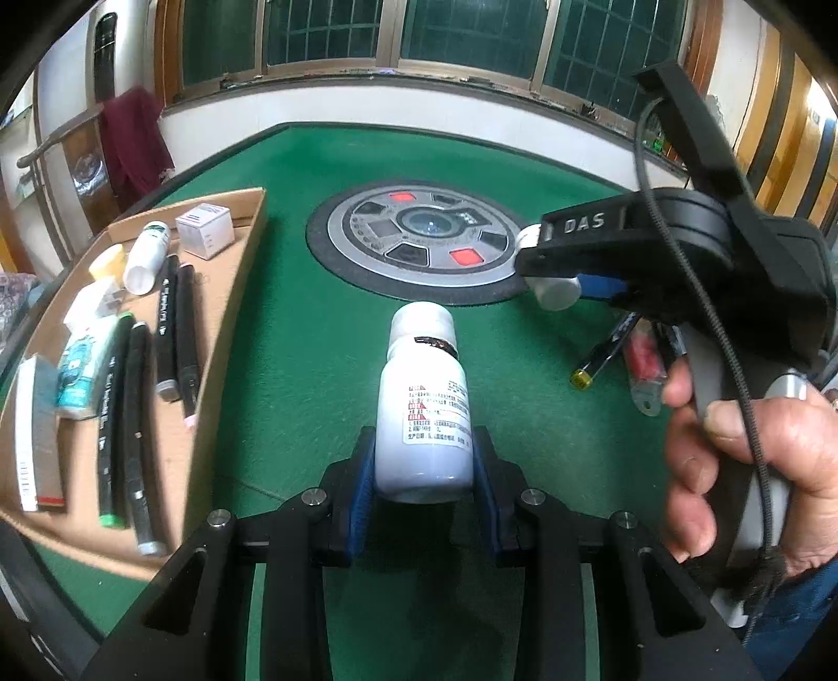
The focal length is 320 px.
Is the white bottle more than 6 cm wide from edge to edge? Nope.
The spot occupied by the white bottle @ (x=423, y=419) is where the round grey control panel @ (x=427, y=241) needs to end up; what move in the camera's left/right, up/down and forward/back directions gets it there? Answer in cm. left by 0.5, down by 11.6, back by 15.6
